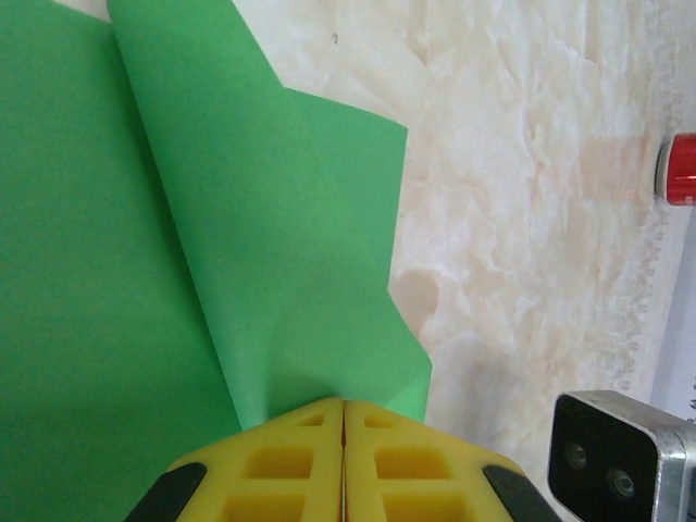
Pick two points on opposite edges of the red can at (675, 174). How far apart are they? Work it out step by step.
True span: about 6.2 cm
Endpoints: (675, 135), (675, 204)
Span in pixels = 204 - 135 = 69 px
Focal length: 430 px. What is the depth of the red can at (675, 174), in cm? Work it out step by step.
Distance from the camera = focal length * true span / span in pixels = 430 * 6.2 / 69 = 38.6 cm
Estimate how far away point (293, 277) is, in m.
0.081
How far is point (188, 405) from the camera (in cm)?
8.6
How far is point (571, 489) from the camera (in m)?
0.153
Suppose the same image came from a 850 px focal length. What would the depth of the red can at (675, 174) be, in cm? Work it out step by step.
Distance from the camera = focal length * true span / span in pixels = 850 * 6.2 / 69 = 76.4 cm
